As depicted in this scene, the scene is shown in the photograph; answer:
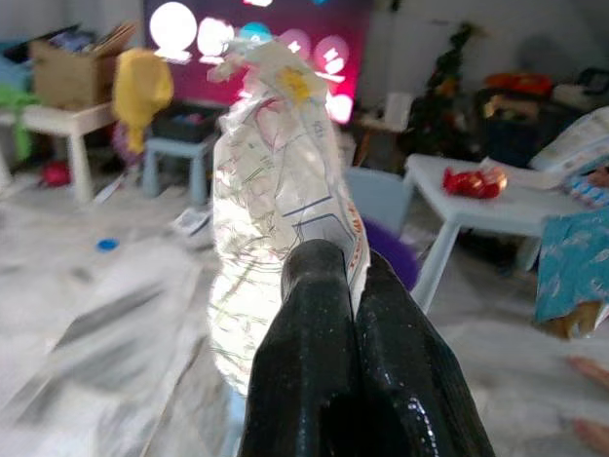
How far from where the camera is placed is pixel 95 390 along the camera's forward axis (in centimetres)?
105.1

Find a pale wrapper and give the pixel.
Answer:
(278,190)

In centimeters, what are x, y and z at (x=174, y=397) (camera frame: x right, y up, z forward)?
(-35.0, -45.4, 106.2)

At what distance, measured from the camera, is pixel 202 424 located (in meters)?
1.01

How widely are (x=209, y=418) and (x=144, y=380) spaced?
0.721 feet

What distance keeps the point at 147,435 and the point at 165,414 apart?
61 millimetres

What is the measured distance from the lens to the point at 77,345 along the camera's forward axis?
3.835ft

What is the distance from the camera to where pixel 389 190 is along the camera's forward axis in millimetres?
906

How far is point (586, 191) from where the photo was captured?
4.777 feet

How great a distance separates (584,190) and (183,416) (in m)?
1.57

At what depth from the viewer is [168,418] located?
1010 millimetres

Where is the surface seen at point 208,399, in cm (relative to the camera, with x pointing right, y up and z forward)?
(-26.2, -46.5, 106.9)

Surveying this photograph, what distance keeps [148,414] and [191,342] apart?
0.26 m

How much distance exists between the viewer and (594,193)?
142.6 centimetres

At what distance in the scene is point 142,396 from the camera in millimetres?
1054
